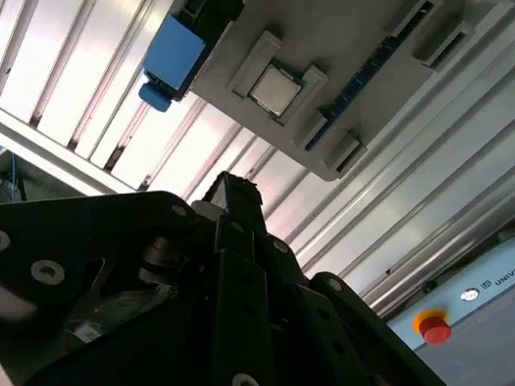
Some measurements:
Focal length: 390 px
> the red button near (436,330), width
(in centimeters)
Around 2.7 centimeters
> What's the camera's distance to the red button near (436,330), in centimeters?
Around 40.2 centimeters
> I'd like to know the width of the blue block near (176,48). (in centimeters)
Around 2.1 centimeters
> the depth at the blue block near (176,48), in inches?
Around 7.1 inches
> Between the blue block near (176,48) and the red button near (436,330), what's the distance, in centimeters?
Around 38.7 centimeters
